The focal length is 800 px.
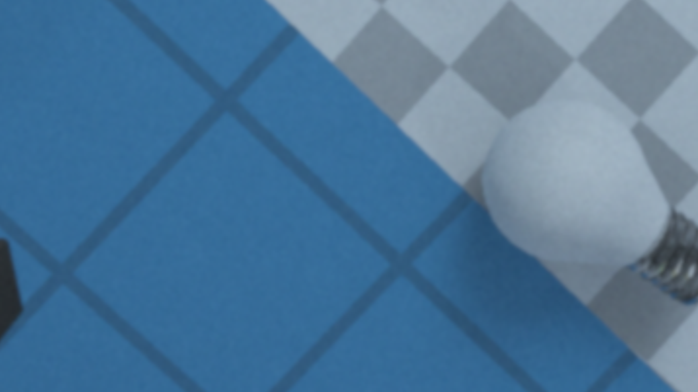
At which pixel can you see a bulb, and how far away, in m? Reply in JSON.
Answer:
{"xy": [595, 199], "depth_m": 0.125}

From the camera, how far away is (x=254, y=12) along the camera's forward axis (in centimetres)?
15.1

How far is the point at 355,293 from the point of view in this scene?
6.20 inches

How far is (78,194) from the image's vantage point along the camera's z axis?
6.16 inches

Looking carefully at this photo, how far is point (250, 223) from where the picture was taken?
15.6 centimetres

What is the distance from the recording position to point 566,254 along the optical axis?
0.434 feet

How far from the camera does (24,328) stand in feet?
0.527

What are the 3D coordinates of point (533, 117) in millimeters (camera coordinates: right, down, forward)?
(31, -13, 132)

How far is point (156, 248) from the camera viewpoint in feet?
0.517

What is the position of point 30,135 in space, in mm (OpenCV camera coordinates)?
(-60, -12, 155)

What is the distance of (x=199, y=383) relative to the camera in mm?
161
